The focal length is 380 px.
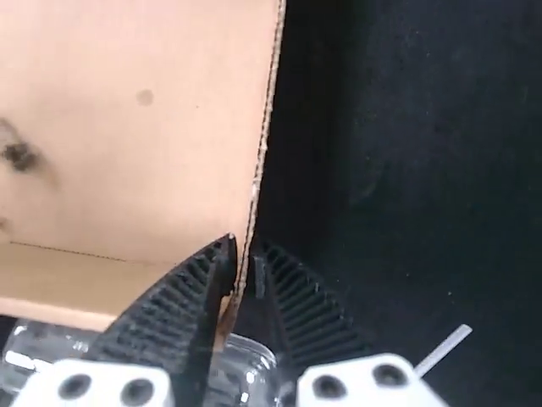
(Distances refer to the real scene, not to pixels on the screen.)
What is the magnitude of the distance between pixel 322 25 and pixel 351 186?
6.5 centimetres

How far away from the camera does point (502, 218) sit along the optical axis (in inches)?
5.96

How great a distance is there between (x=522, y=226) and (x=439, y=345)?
2.24 inches

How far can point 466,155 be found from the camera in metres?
0.151

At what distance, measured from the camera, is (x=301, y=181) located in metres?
0.156

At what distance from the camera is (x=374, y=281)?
155 millimetres

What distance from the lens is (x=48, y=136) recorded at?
154 millimetres

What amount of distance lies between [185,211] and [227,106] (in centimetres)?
4.3

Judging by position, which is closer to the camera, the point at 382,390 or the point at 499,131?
the point at 382,390

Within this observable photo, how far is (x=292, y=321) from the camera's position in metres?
0.095

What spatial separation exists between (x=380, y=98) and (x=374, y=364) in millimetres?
106

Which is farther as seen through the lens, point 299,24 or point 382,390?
point 299,24

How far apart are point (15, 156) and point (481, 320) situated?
198 millimetres

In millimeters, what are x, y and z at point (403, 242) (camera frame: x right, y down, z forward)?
(55, 18, 154)

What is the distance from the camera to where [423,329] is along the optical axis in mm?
155

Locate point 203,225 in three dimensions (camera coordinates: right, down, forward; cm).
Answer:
(-2.4, 1.0, 14.9)

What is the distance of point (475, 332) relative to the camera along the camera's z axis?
154 mm

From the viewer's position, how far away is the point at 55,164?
0.507 ft

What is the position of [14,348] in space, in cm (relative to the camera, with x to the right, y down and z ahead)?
(-8.6, 5.2, 13.2)

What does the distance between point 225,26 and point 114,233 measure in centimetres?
9.1
